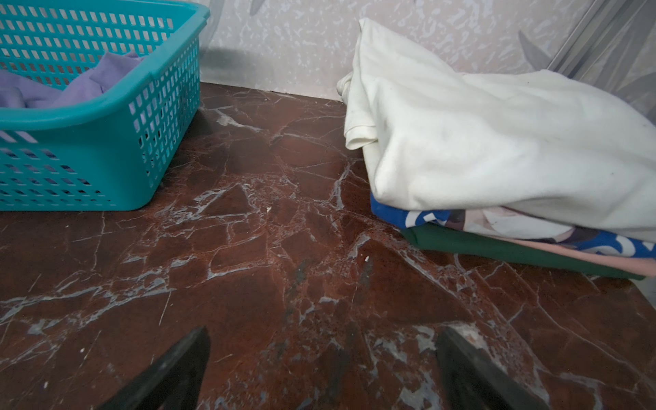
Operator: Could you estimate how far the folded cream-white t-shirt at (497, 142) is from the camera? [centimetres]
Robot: That's 13.9 centimetres.
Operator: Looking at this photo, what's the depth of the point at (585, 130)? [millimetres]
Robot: Roughly 185 millimetres.
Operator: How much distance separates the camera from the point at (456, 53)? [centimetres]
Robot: It's 36.3 centimetres away.
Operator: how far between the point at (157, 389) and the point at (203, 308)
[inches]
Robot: Around 4.2 inches.
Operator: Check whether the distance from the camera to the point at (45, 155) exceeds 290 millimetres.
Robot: No
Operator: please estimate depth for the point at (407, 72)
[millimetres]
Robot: Its depth is about 212 millimetres.
